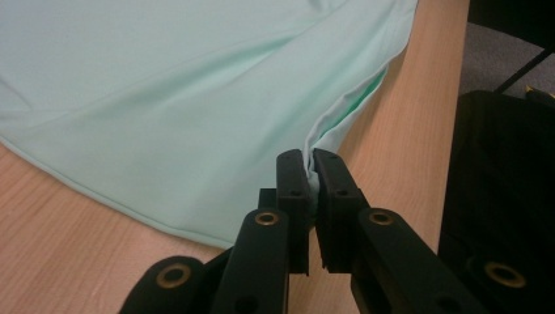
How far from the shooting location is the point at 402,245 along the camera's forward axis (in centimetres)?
6.0

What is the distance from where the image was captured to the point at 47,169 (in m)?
0.145

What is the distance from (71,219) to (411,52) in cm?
26.0

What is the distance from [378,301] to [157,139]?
0.135m

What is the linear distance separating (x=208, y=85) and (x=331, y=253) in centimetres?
13.9

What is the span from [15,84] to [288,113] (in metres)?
0.164

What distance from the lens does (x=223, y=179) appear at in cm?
14.4

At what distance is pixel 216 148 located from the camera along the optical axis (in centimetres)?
15.7

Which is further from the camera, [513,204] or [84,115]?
[513,204]

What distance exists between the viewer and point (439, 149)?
184mm

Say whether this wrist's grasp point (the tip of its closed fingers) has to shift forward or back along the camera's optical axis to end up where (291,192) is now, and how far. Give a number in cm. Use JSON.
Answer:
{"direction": "back", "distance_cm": 3.3}

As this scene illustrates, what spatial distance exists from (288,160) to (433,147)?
13.1 centimetres

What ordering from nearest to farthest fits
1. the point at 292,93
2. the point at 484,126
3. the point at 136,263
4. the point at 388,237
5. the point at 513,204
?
the point at 388,237 < the point at 136,263 < the point at 292,93 < the point at 513,204 < the point at 484,126

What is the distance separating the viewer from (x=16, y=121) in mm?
157

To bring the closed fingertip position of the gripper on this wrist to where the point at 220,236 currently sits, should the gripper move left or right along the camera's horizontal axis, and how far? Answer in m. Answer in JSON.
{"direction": "left", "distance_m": 0.037}

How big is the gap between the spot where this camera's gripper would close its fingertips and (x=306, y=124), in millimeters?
60

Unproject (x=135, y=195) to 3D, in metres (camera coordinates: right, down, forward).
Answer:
(-0.073, 0.020, 0.144)

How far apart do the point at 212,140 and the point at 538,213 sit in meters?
0.249

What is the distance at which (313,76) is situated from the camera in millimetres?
184

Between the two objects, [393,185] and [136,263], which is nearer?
[136,263]

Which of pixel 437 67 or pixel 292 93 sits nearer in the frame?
pixel 292 93

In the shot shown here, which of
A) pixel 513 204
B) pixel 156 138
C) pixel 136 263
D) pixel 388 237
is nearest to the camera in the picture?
pixel 388 237

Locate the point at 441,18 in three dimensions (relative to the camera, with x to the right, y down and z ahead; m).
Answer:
(0.156, -0.131, 0.268)

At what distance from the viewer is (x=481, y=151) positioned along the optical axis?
24.5 centimetres

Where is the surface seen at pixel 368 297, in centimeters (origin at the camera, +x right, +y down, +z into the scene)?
(2.1, 3.3, 6.7)

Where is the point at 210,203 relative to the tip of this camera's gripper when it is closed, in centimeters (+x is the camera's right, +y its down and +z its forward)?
(-4.3, 1.5, 2.7)

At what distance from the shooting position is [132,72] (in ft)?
0.576
